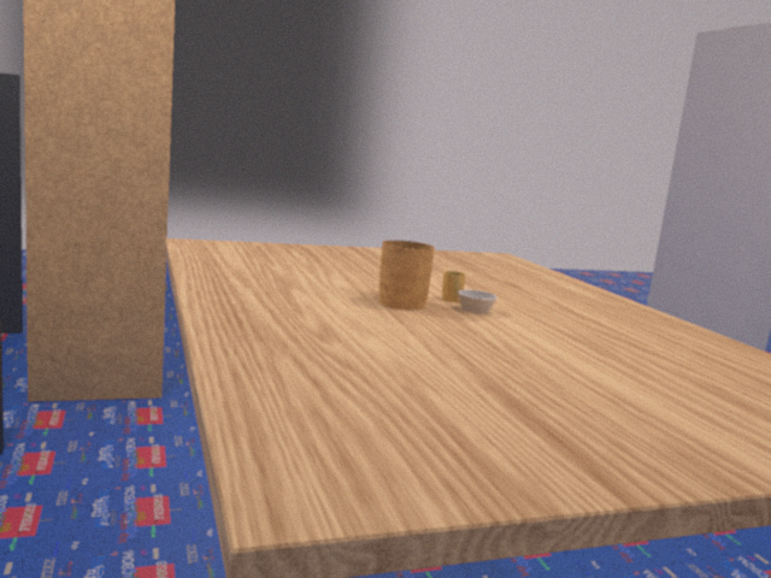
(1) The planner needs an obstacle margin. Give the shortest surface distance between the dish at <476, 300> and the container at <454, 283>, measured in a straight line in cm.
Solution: 1.7
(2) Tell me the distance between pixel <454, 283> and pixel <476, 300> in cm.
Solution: 7.4
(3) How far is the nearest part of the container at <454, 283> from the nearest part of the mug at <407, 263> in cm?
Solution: 4.6
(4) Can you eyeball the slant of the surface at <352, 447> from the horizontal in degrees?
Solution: 0
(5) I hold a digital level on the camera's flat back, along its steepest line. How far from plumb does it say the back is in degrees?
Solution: 12
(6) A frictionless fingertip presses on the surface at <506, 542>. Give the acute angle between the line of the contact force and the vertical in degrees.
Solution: 90
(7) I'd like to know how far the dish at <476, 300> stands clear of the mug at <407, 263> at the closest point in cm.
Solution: 4.7
